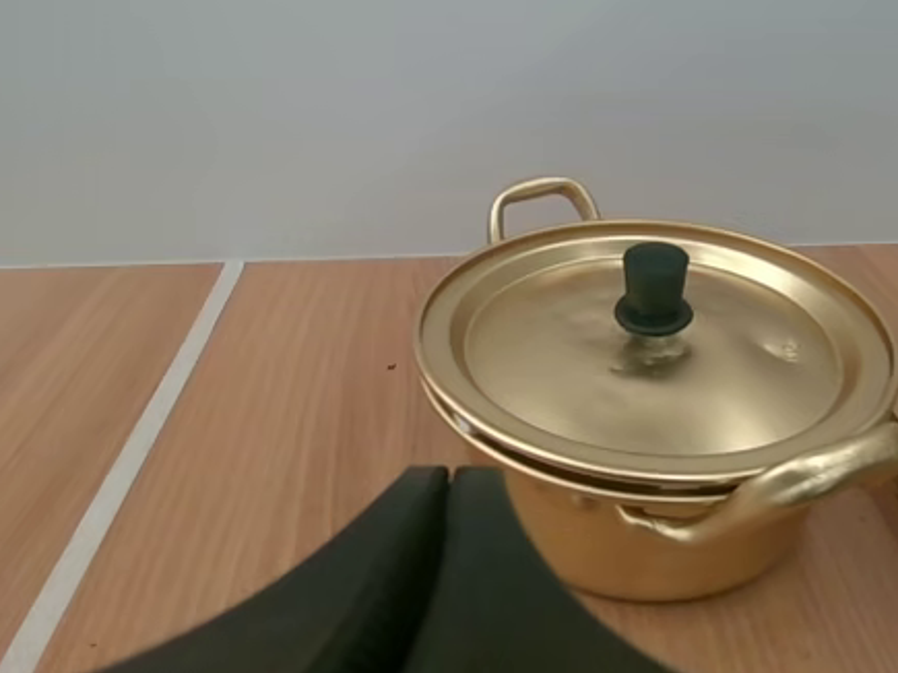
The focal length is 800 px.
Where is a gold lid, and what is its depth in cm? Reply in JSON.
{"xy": [785, 366], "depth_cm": 27.0}
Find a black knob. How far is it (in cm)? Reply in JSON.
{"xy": [653, 308], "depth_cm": 27.8}
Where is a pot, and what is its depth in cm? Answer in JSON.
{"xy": [671, 382], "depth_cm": 25.8}
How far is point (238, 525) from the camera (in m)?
0.306
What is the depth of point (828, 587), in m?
0.279
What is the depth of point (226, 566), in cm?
28.8
